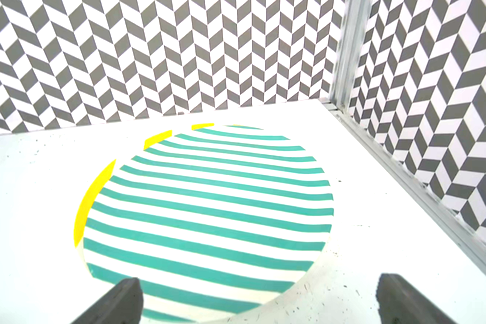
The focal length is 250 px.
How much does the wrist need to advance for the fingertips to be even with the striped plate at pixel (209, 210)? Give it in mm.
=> Roughly 143 millimeters
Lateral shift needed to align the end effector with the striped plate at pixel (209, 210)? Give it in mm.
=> Left 28 millimeters
